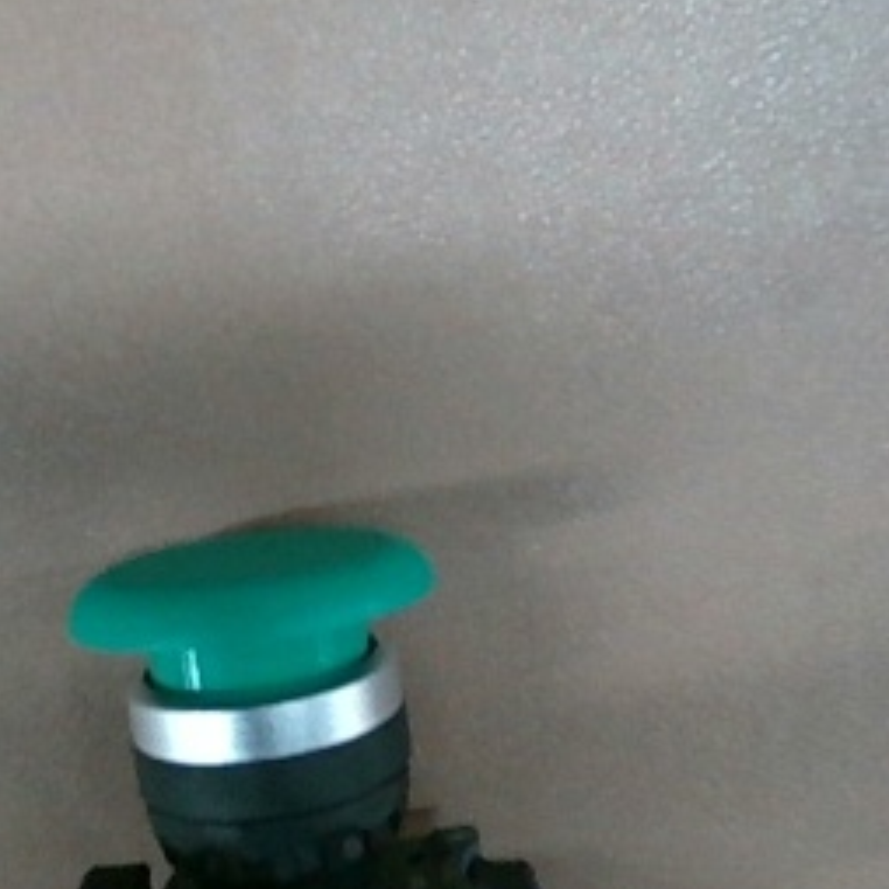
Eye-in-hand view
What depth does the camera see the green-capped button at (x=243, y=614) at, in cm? 13.4 centimetres
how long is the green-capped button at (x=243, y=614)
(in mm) 36 millimetres
